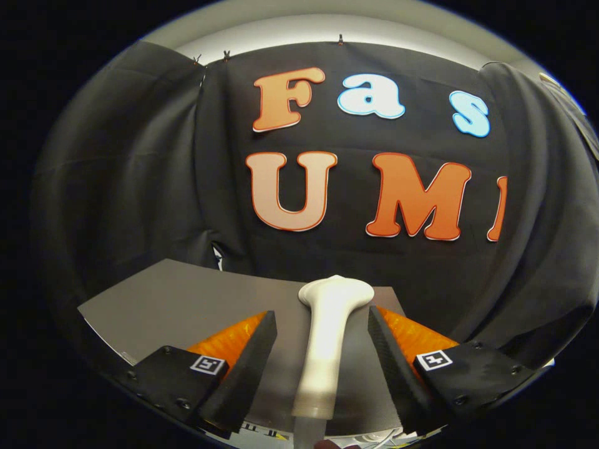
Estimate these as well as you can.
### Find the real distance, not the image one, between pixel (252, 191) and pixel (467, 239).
870 mm

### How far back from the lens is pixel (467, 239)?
558 mm

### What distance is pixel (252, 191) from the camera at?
770 mm

